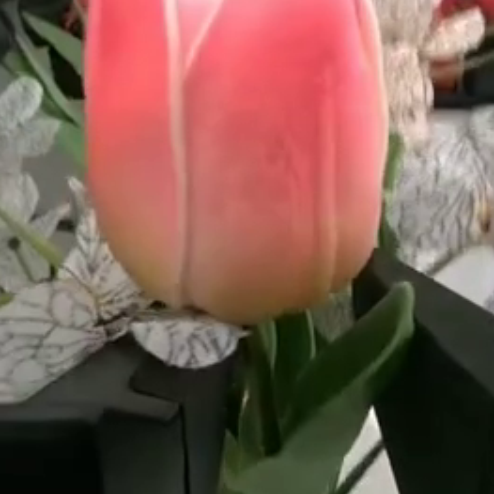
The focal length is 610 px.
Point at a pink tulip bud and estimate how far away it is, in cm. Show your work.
Location: (235, 96)
Endpoints: (86, 102), (384, 90)
Size in pixels = √((384 - 86)² + (102 - 90)²) = 298 px
True size ≈ 3.9 cm
Depth = focal length · true size / size in pixels = 610 · 3.9 / 298 = 8.0 cm
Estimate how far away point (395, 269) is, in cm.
9.6
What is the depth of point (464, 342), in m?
0.07
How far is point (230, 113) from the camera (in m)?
0.07
